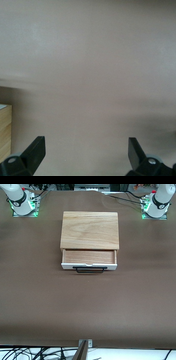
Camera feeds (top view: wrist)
Prompt: distance from camera to pixel (171,78)?
Response: 53.3 cm or so.

Prompt: Give the 3D distance separating pixel (65,86) and pixel (170,5).
Response: Around 48.9 cm.

Prompt: Does pixel (163,111) lie beyond 20 cm of the camera?
Response: Yes

Prompt: please estimate depth for pixel (112,169)
Response: Roughly 62.0 cm from the viewpoint.

